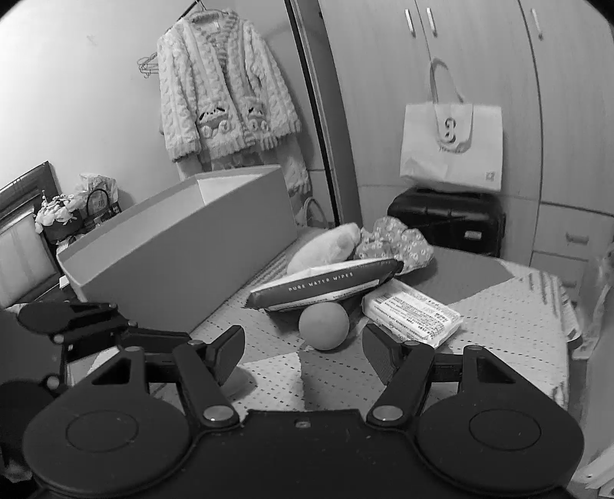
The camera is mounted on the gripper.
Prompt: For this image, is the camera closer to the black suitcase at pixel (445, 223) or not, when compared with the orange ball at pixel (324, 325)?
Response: no

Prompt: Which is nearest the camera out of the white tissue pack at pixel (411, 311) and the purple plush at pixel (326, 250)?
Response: white tissue pack

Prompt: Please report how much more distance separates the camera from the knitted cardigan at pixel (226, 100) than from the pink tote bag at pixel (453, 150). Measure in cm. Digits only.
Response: 23.7

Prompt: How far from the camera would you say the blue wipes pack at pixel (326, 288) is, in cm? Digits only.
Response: 22.2

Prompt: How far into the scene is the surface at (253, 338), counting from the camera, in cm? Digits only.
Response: 25.8

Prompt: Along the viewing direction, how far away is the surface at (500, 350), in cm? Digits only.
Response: 18.0

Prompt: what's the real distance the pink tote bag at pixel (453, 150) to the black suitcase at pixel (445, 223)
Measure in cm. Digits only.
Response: 21.6

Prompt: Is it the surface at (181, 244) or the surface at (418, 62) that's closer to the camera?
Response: surface at (181, 244)

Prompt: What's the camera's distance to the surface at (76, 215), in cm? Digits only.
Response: 100.5

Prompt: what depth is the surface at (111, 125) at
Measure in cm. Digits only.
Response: 112.9

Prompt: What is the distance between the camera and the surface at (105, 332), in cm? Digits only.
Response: 15.4

